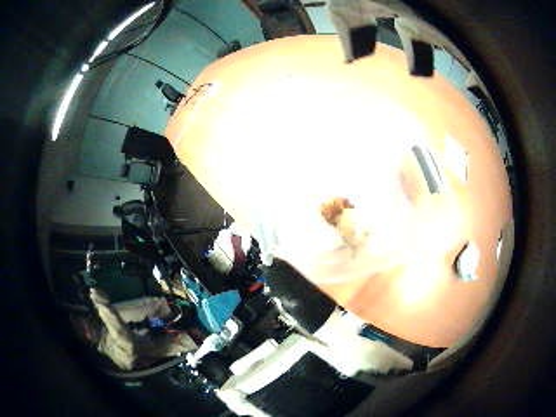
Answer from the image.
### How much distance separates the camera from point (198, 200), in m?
2.044

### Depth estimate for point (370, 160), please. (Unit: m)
0.340

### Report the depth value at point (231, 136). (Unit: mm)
625

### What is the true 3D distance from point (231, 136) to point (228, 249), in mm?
920

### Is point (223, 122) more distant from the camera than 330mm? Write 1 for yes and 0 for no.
1

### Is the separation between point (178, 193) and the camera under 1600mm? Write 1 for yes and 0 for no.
0

